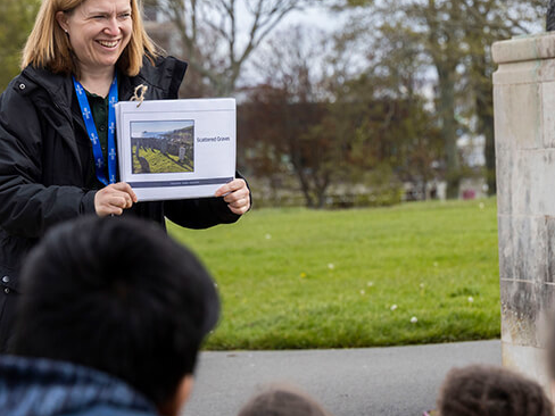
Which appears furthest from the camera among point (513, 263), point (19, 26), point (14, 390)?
point (19, 26)

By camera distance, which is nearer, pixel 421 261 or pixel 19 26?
pixel 421 261

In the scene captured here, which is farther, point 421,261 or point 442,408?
point 421,261

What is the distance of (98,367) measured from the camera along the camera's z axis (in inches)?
78.5

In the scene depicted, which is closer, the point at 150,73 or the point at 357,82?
the point at 150,73

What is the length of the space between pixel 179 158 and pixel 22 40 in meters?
40.3

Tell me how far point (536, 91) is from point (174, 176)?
8.27 feet

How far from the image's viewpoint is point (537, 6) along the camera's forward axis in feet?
97.8

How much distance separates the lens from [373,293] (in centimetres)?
1122

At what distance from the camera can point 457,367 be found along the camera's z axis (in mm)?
2741

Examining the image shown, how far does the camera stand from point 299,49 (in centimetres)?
4913

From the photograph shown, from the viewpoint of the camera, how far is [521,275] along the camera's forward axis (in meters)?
6.04

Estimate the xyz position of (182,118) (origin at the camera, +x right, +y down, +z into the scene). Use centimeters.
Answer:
(-30, -28, 400)

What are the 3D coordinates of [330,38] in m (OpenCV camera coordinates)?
(1.62, -5.20, 38.26)

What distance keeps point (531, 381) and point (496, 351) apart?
6.01 metres

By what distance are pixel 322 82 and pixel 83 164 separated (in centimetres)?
4294

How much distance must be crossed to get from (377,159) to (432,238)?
2364 centimetres

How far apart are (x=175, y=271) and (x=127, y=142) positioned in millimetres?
1980

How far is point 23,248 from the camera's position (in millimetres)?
3991

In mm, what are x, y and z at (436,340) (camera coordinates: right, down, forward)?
(1181, 986, 9278)

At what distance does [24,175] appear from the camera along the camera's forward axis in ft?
13.1

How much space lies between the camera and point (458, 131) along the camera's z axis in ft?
133

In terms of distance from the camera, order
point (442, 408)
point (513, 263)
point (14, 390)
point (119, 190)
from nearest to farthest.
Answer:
point (14, 390)
point (442, 408)
point (119, 190)
point (513, 263)
